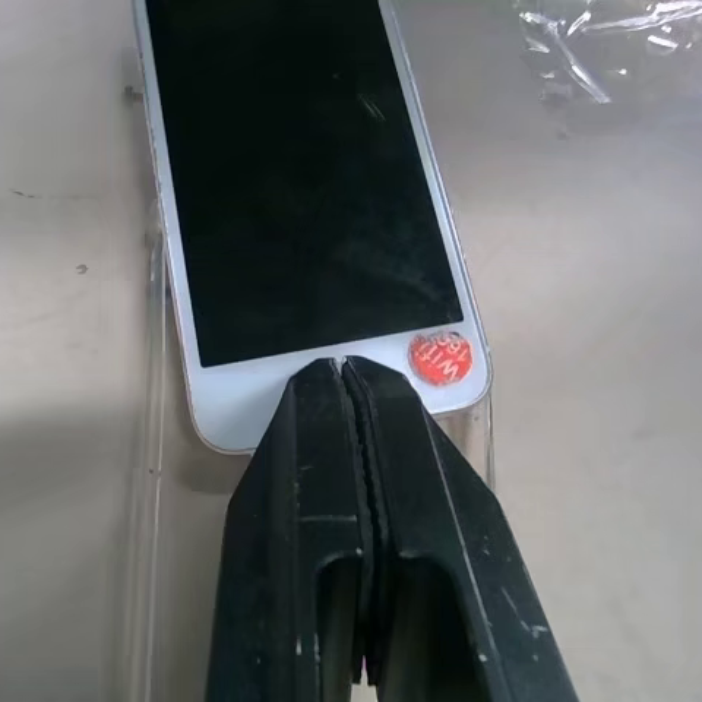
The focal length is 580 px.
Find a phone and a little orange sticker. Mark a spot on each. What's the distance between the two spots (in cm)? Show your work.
Phone: at (300, 192), depth ~ 11.3 cm
Little orange sticker: at (442, 359), depth ~ 10.4 cm
Gap across the image ~ 4.1 cm
Depth gap = 11.3 - 10.4 = 0.9 cm
Straight-line distance = sqrt(gap across the image**2 + depth gap**2) = sqrt(4.1**2 + 0.9**2) = 4.2 cm
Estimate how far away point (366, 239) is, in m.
0.110
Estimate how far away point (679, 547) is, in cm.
9.9
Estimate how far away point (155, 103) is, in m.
0.118
